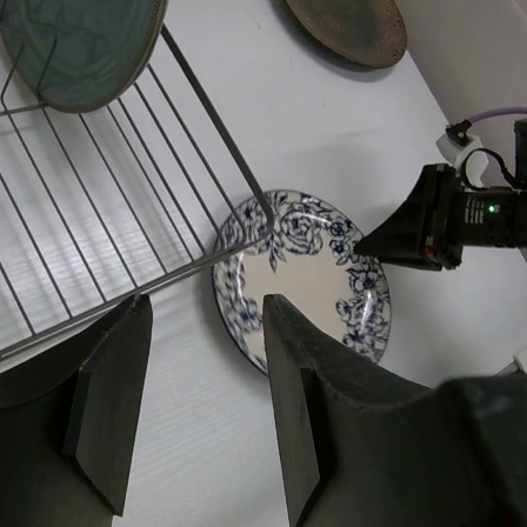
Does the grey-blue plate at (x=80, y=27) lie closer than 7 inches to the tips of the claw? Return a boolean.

false

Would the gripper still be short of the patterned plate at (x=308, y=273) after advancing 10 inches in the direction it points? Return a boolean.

false

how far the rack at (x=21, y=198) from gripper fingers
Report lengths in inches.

approx 12 inches

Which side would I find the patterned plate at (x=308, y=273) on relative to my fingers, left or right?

From what I can see, right.

